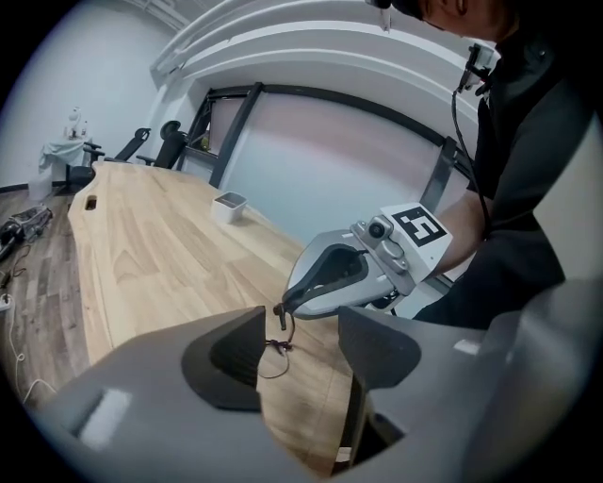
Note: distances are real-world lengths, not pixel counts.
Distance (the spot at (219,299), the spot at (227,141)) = 1.530 meters.
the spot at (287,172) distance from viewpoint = 1.098 meters.
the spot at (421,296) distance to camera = 0.826 meters.
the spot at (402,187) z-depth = 0.816 meters.
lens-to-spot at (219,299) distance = 0.212 meters.
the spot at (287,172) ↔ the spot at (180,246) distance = 1.021 meters.
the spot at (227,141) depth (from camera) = 1.151 meters.
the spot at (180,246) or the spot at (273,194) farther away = The spot at (273,194).
